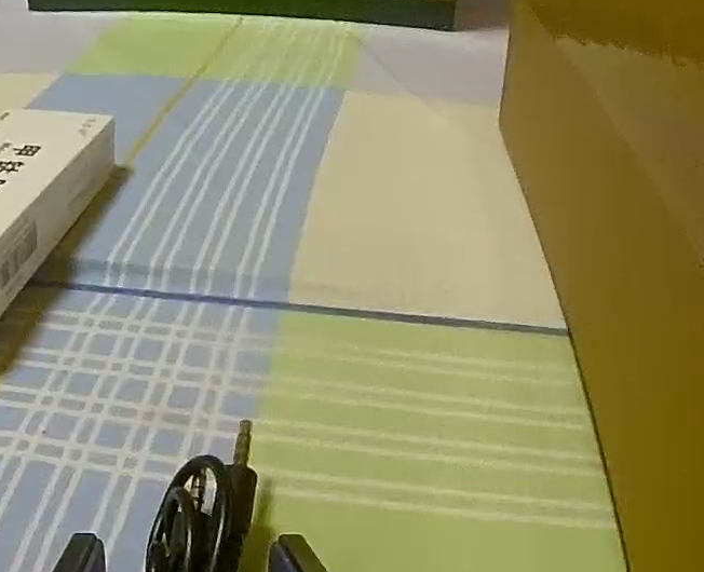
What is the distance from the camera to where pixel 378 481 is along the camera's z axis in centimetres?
19.5

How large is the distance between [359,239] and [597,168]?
0.09m

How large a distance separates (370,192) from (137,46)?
19.7cm

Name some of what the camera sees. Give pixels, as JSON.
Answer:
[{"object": "coiled black audio cable", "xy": [187, 566]}]

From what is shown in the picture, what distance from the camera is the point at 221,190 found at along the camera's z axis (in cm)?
30.6

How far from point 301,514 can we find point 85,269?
121 mm

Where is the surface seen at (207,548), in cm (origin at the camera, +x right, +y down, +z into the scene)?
(-2.6, 4.9, 14.5)

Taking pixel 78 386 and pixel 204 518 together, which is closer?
pixel 204 518

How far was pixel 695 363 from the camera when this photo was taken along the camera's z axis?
15.4 centimetres

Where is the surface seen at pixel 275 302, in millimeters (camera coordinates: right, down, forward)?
(-24, 5, 251)

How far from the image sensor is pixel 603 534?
18.8cm

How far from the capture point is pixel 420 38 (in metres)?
0.47

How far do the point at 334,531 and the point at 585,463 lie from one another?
0.07 metres

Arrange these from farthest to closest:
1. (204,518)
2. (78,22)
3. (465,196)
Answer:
(78,22)
(465,196)
(204,518)

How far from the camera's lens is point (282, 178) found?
31.5cm

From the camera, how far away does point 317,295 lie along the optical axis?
0.26 meters

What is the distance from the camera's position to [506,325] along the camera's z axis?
0.25m

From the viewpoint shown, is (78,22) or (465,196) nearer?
(465,196)
